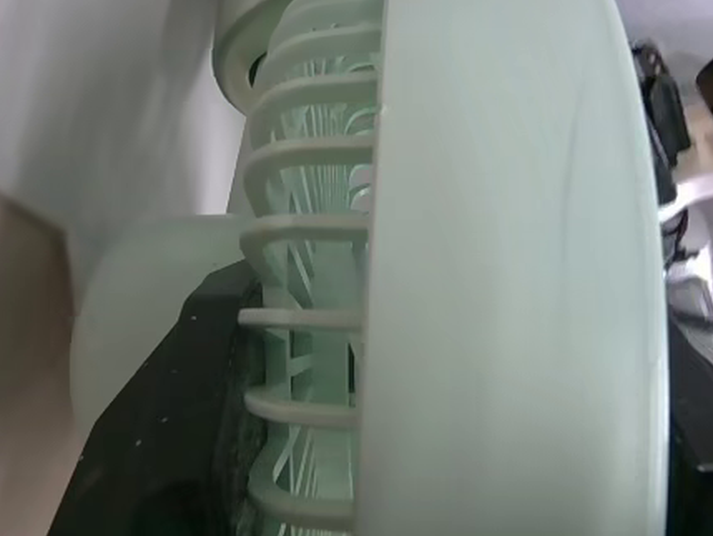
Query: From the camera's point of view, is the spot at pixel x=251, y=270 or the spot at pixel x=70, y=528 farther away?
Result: Probably the spot at pixel x=251, y=270.
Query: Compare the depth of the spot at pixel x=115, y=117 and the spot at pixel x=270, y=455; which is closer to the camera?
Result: Looks like the spot at pixel x=270, y=455.
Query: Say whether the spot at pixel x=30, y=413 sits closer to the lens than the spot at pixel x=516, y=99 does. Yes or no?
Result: no
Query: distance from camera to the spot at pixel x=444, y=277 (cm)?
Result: 5.7 centimeters from the camera.
